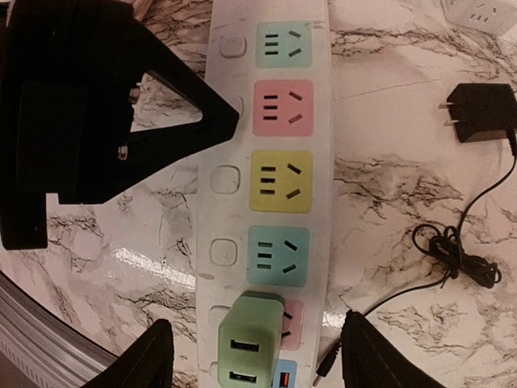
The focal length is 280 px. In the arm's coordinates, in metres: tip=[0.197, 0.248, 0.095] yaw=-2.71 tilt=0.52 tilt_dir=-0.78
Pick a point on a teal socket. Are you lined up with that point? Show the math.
Teal socket: pixel (277, 248)
Where the gripper would land: (269, 298)
Offset right in the image ≈ 0.002 m
Offset up in the image ≈ 0.023 m
Image right, in the arm's axes = (cos(yaw), sin(yaw)) = (cos(-2.71), sin(-2.71)) = (-0.908, -0.418)
Image up, in the arm's axes = (-sin(yaw), cos(yaw)) = (0.418, -0.908)
Move = offset right · image right + offset up · image up = 0.002 · (-0.908, -0.418) + 0.023 · (0.418, -0.908) = (0.008, -0.022) m
Goal = tip + move = (0.197, 0.248) + (0.008, -0.022) = (0.205, 0.226) m
Distance to move = √(0.008² + (-0.022)²) = 0.023 m
Lined up (within 0.02 m)? 0.023 ≥ 0.02, so no
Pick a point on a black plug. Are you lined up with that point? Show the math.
Black plug: pixel (481, 108)
Where the gripper would land: (269, 298)
Offset right in the image ≈ 0.137 m
Offset up in the image ≈ 0.106 m
Image right, in the arm's axes = (cos(yaw), sin(yaw)) = (cos(-2.71), sin(-2.71)) = (-0.908, -0.418)
Image up, in the arm's axes = (-sin(yaw), cos(yaw)) = (0.418, -0.908)
Move = offset right · image right + offset up · image up = 0.137 · (-0.908, -0.418) + 0.106 · (0.418, -0.908) = (-0.080, -0.154) m
Goal = tip + move = (0.197, 0.248) + (-0.080, -0.154) = (0.117, 0.094) m
Distance to move = √((-0.080)² + (-0.154)²) = 0.174 m
Lined up (within 0.02 m)? 0.174 ≥ 0.02, so no
